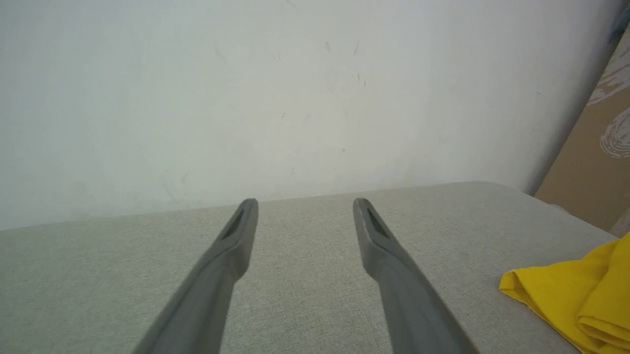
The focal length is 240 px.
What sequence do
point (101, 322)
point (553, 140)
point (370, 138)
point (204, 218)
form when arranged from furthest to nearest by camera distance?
1. point (553, 140)
2. point (370, 138)
3. point (204, 218)
4. point (101, 322)

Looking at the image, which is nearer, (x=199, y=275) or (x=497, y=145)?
(x=199, y=275)

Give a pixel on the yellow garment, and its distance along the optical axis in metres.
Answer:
[580,300], 0.243 metres

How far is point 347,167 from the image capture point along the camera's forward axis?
2.023 feet

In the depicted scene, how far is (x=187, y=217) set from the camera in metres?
0.35

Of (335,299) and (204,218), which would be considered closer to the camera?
(335,299)

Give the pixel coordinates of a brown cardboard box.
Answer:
[590, 172]

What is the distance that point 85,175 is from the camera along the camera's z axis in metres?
0.43

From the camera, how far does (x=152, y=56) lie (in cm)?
38.3

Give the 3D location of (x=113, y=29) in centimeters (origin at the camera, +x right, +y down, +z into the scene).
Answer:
(-30.7, -24.4, 34.9)

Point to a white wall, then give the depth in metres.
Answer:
(246, 99), 0.461 metres

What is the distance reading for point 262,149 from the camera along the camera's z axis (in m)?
0.52

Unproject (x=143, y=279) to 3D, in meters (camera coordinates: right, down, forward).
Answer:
(-0.172, 0.092, 0.237)

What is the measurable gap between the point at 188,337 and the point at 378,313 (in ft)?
0.68

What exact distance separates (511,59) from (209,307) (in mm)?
880

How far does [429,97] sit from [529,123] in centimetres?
45.9

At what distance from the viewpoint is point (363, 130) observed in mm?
580

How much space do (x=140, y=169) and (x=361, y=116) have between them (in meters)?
0.47

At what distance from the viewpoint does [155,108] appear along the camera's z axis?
418 millimetres

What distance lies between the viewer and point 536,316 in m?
0.24
